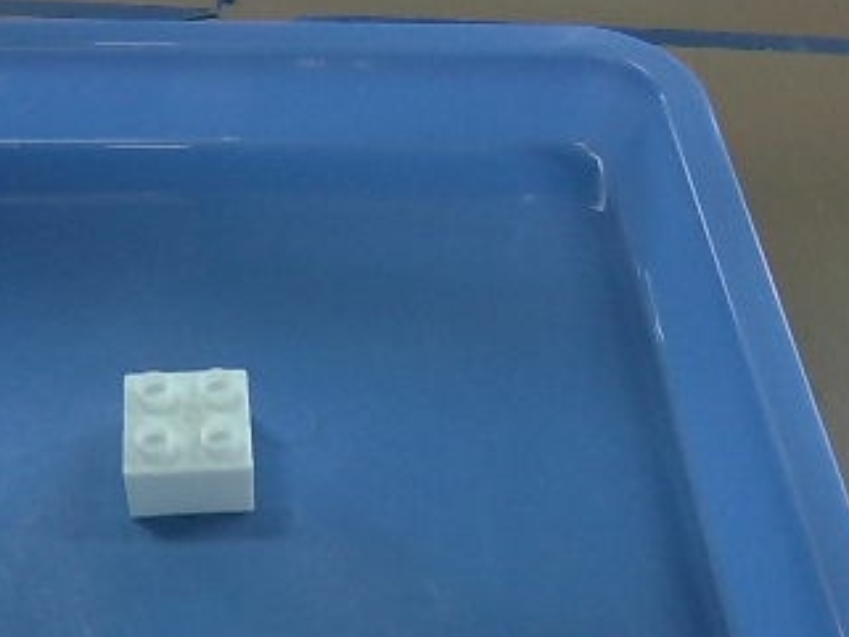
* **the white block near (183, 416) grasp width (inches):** 1.2
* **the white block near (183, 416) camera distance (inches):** 12.3
